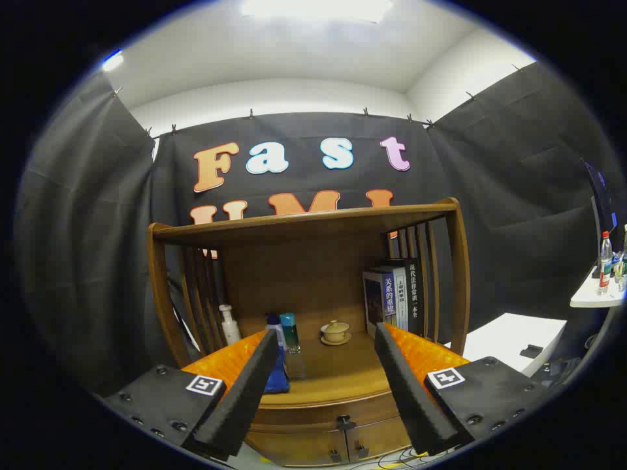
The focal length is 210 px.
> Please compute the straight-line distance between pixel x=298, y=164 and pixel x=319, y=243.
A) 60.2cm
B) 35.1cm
A
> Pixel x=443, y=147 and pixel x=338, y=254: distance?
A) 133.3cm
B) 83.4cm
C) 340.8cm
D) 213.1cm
A
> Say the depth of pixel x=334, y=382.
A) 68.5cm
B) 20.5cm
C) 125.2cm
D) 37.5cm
D
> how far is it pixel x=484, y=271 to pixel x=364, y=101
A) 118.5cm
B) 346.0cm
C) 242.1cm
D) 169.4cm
D
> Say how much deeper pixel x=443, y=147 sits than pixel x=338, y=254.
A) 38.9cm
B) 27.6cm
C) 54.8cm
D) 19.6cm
C
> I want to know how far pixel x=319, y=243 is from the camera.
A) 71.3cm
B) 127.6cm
A
